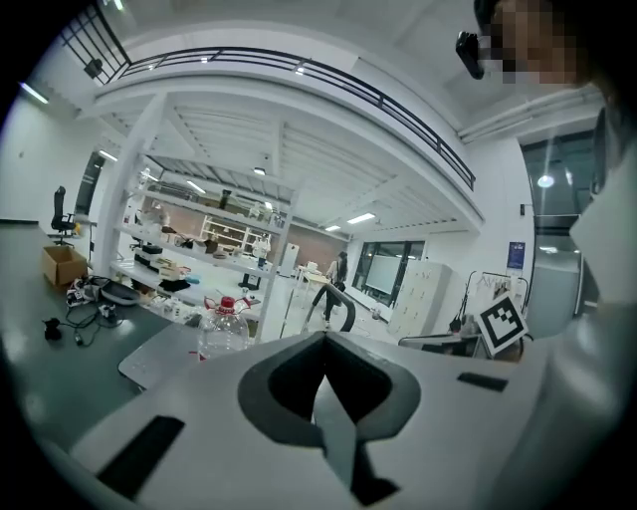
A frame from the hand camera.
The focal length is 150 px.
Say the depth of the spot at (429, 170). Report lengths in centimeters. 157
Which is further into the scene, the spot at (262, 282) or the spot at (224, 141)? spot at (262, 282)
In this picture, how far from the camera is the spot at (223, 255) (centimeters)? 122
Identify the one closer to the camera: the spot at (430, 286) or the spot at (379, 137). spot at (379, 137)
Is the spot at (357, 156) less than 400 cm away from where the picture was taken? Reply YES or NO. YES.
